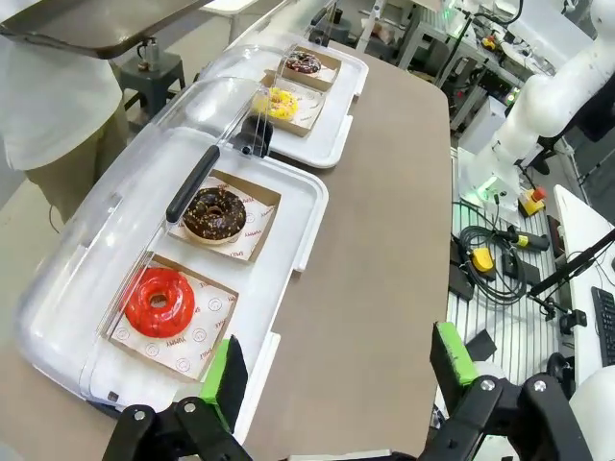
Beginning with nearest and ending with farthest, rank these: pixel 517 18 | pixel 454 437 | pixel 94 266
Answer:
1. pixel 454 437
2. pixel 94 266
3. pixel 517 18

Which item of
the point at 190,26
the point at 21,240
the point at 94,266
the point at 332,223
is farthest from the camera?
the point at 190,26

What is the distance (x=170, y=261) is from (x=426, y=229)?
0.450m

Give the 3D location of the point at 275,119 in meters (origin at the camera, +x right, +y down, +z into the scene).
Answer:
(-0.059, -0.218, 0.633)

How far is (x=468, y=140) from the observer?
6.967 ft

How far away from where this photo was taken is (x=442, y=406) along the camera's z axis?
23.26 inches

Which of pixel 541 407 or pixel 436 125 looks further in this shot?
pixel 436 125

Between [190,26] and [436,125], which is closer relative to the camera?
[436,125]

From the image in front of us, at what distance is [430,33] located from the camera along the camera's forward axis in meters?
1.897

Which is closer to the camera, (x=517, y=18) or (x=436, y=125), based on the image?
(x=436, y=125)

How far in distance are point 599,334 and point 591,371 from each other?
0.468 feet

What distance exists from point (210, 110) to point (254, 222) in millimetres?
192

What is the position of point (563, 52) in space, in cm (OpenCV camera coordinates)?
(162.9, -115.7, 154.8)

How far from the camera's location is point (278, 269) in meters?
0.499

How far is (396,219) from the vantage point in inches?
24.39

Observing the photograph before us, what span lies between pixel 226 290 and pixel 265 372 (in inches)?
4.61

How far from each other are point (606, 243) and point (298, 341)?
0.629 meters

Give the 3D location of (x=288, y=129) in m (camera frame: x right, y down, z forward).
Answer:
(-0.033, -0.200, 0.639)

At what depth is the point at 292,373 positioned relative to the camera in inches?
17.06

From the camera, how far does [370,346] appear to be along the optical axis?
1.579 feet

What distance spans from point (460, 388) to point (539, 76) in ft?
3.019

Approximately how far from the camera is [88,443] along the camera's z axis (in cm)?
30.9

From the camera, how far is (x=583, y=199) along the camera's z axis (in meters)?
2.696
